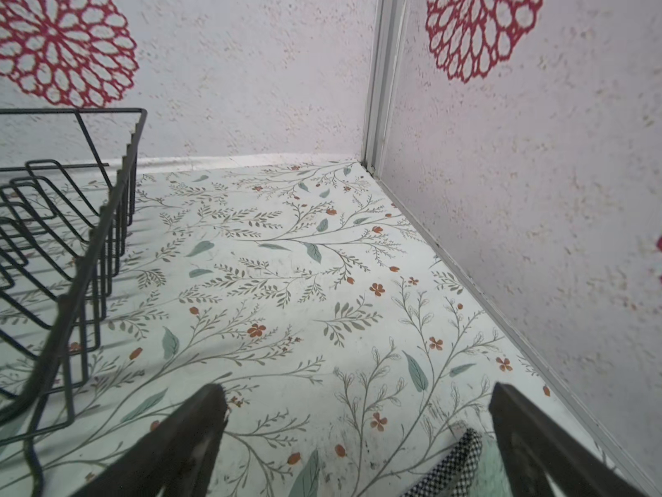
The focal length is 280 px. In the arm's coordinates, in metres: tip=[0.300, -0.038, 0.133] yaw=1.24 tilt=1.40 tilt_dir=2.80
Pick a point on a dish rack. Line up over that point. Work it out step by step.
Dish rack: at (71, 239)
Where the gripper would land: below the image
Offset right in the image ≈ -0.313 m
Offset up in the image ≈ 0.211 m
Image right, in the arm's axes = (cos(yaw), sin(yaw)) = (cos(1.24), sin(1.24)) = (0.325, 0.946)
Image up, in the arm's axes = (-sin(yaw), cos(yaw)) = (-0.946, 0.325)
Move = offset right × image right + offset up × image up = -0.313 × (0.325, 0.946) + 0.211 × (-0.946, 0.325) = (-0.301, -0.228) m
New position = tip + move = (0.300, -0.038) + (-0.301, -0.228) = (-0.001, -0.266) m
Distance to move = √((-0.301)² + (-0.228)²) = 0.378 m
Lined up already (within 0.02 m)? 0.378 ≥ 0.02, so no
